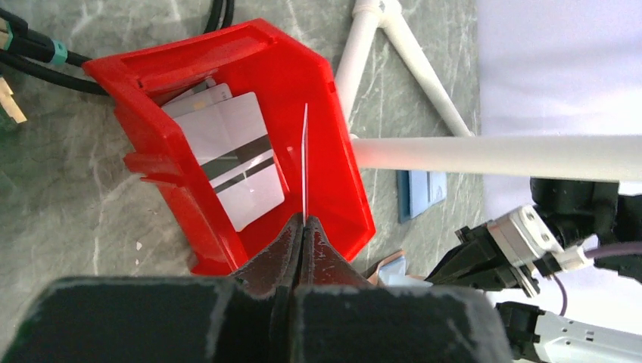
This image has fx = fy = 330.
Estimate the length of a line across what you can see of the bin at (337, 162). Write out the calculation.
Real size ~ 12.9 cm
Opposite edges: (145, 181), (345, 125)
Size in the image = sqrt((345 - 145)**2 + (181 - 125)**2) = 208 px
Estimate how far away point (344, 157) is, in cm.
23.3
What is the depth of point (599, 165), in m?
0.17
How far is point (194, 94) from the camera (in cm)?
22.0
